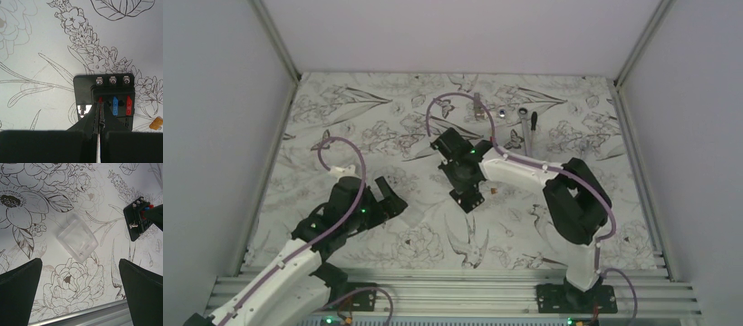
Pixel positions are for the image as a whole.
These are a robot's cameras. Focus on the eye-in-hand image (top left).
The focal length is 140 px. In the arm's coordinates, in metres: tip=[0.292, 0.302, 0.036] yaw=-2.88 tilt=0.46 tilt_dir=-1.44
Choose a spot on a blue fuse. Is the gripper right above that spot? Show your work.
Blue fuse: at (115, 104)
Where the gripper would land: (95, 99)
Offset right in the image ≈ 0.021 m
Offset up in the image ≈ -0.003 m
Image right, in the arm's axes = (cos(yaw), sin(yaw)) = (cos(-2.88), sin(-2.88)) = (-0.966, -0.259)
Image up, in the arm's axes = (-sin(yaw), cos(yaw)) = (0.259, -0.966)
Move = offset right · image right + offset up · image up = 0.021 · (-0.966, -0.259) + (-0.003) · (0.259, -0.966) = (-0.021, -0.003) m
Goal = tip + move = (0.292, 0.302) + (-0.021, -0.003) = (0.271, 0.299) m
Length of the move = √((-0.021)² + (-0.003)²) = 0.021 m
Lined up (within 0.02 m)? 0.021 ≥ 0.02, so no
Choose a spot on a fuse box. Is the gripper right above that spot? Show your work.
Fuse box: at (109, 91)
Where the gripper would land: (95, 99)
Offset right in the image ≈ 0.016 m
Offset up in the image ≈ 0.009 m
Image right, in the arm's axes = (cos(yaw), sin(yaw)) = (cos(-2.88), sin(-2.88)) = (-0.966, -0.259)
Image up, in the arm's axes = (-sin(yaw), cos(yaw)) = (0.259, -0.966)
Move = offset right · image right + offset up · image up = 0.016 · (-0.966, -0.259) + 0.009 · (0.259, -0.966) = (-0.013, -0.013) m
Goal = tip + move = (0.292, 0.302) + (-0.013, -0.013) = (0.279, 0.289) m
Length of the move = √((-0.013)² + (-0.013)²) = 0.018 m
Lined up (within 0.02 m)? 0.018 < 0.02, so yes
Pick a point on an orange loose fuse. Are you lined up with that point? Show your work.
Orange loose fuse: at (157, 124)
Where the gripper would land: (95, 99)
Offset right in the image ≈ 0.085 m
Offset up in the image ≈ -0.050 m
Image right, in the arm's axes = (cos(yaw), sin(yaw)) = (cos(-2.88), sin(-2.88)) = (-0.966, -0.259)
Image up, in the arm's axes = (-sin(yaw), cos(yaw)) = (0.259, -0.966)
Move = offset right · image right + offset up · image up = 0.085 · (-0.966, -0.259) + (-0.050) · (0.259, -0.966) = (-0.095, 0.026) m
Goal = tip + move = (0.292, 0.302) + (-0.095, 0.026) = (0.197, 0.328) m
Length of the move = √((-0.095)² + 0.026²) = 0.098 m
Lined up (within 0.02 m)? 0.098 ≥ 0.02, so no
